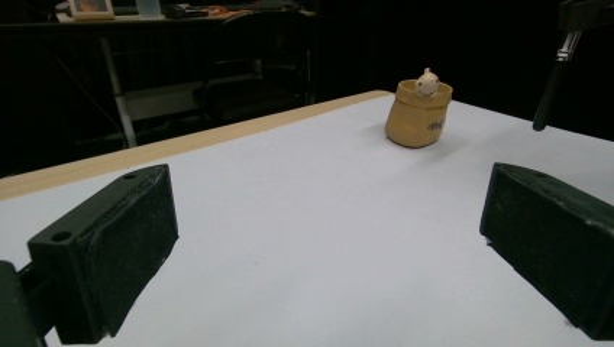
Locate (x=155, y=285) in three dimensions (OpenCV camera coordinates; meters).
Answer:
(-0.113, 0.083, 0.233)

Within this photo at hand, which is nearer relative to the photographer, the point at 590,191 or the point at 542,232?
the point at 542,232

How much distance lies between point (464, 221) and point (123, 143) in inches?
75.27

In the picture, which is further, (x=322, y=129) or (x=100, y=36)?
(x=100, y=36)

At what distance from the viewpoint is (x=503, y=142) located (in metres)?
0.47

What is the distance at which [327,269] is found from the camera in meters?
0.25

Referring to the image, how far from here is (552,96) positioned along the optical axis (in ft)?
1.03

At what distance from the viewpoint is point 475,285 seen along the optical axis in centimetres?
24.0

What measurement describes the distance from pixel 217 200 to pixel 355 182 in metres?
0.15

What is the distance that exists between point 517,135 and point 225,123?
1012 mm

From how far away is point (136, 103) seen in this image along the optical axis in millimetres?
1535

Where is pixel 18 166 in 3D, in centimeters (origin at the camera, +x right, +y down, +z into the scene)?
(-142.9, -3.4, 154.1)

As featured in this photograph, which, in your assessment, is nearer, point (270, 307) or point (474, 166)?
point (270, 307)

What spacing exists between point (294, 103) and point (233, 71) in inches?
24.92

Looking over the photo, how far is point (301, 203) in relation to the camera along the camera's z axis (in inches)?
12.92

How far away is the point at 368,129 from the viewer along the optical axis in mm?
503

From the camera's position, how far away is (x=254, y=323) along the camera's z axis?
8.22 inches

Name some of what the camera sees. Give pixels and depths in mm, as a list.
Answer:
- brush handle [551,93]: 315 mm
- holder [419,114]: 420 mm
